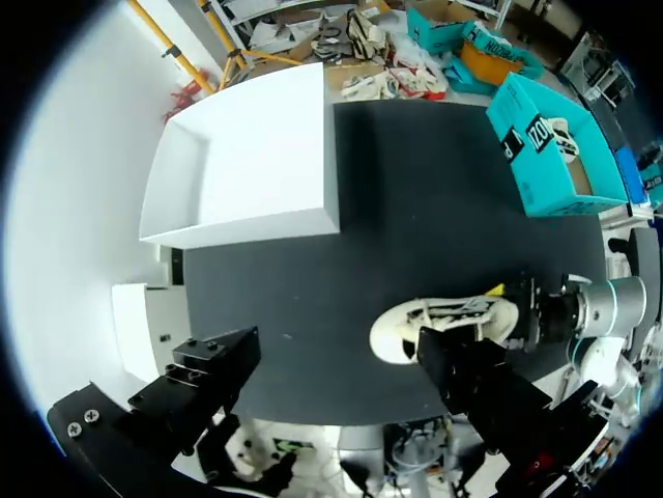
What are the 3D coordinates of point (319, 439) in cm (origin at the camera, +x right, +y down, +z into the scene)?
(-11.1, 116.6, 102.0)

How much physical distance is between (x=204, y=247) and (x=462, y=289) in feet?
1.739

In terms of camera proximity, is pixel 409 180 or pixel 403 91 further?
pixel 403 91

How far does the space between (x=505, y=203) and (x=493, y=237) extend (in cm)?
8.3

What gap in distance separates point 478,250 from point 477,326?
5.80 inches

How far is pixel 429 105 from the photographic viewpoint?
0.388 metres

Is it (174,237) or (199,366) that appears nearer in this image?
(199,366)

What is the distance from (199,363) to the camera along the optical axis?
6.1cm

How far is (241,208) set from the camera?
1.376 feet

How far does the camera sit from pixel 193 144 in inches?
17.16

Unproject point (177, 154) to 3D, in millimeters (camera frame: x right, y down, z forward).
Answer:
(-389, -245, 387)

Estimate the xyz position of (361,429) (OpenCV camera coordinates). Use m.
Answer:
(0.127, 0.928, 0.894)

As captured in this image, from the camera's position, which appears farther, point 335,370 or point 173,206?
point 173,206

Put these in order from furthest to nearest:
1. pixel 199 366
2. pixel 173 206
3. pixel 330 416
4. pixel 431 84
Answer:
pixel 431 84
pixel 173 206
pixel 330 416
pixel 199 366

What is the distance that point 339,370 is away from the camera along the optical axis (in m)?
0.359

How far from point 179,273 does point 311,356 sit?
3.014 ft

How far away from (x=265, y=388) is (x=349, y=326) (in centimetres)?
22.7

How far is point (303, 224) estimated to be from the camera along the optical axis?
0.314m

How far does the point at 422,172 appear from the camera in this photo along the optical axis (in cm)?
37.6

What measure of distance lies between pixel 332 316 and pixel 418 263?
176 millimetres

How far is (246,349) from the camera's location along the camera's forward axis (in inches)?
3.48

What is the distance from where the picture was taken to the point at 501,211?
34.4 centimetres

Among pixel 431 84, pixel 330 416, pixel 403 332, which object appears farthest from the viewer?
pixel 431 84
